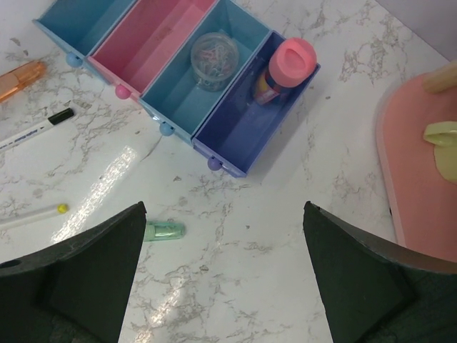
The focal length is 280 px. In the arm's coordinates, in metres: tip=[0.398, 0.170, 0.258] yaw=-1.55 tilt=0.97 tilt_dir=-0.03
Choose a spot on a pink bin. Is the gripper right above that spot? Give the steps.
Pink bin: pixel (153, 31)
Going straight down, the gripper lands at: (212, 204)
Error right in the image ≈ -0.083 m
Error up in the image ≈ 0.244 m
Image right, in the arm's axes = (cos(yaw), sin(yaw)) = (cos(-1.55), sin(-1.55)) = (0.021, -1.000)
Image up, in the arm's axes = (-sin(yaw), cos(yaw)) = (1.000, 0.021)
Move = error right * image right + error up * image up = -0.083 * (0.021, -1.000) + 0.244 * (1.000, 0.021) = (0.242, 0.088) m
Target = tip + move = (0.398, 0.170) + (0.242, 0.088) = (0.640, 0.258) m
Distance to move = sqrt(0.242^2 + 0.088^2) = 0.258 m
Lined up (within 0.02 m)? 0.258 >= 0.02, so no
